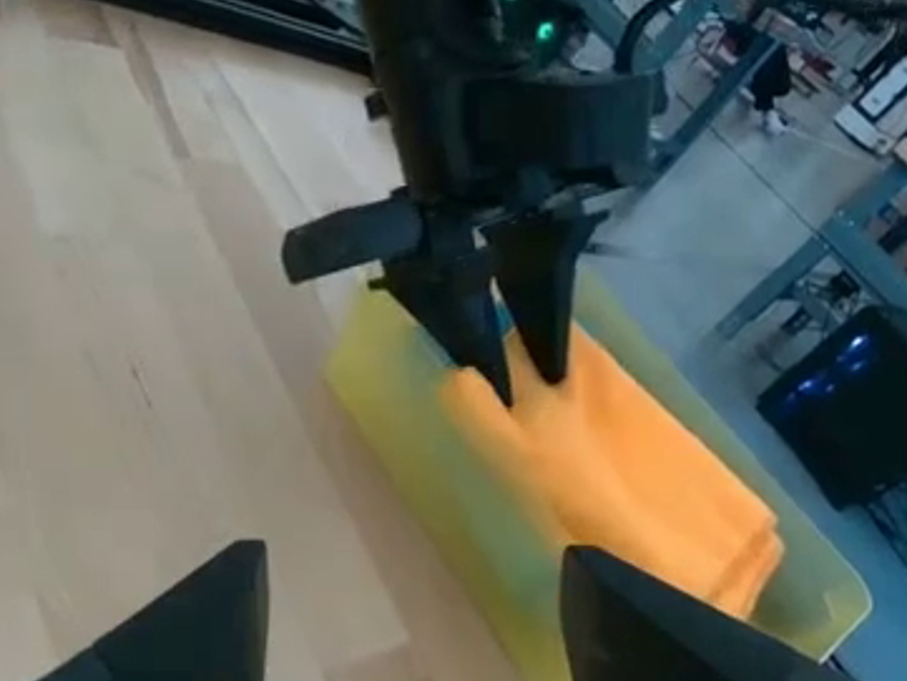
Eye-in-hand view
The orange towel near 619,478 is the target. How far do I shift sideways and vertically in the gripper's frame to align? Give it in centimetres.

right: 10.5 centimetres and down: 8.6 centimetres

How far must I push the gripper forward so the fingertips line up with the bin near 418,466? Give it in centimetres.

25.8 centimetres

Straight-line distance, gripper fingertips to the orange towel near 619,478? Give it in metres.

0.268 metres

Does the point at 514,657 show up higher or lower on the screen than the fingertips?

lower

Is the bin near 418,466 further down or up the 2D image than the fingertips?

up

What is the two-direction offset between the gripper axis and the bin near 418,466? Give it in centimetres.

right: 1.9 centimetres and down: 9.0 centimetres

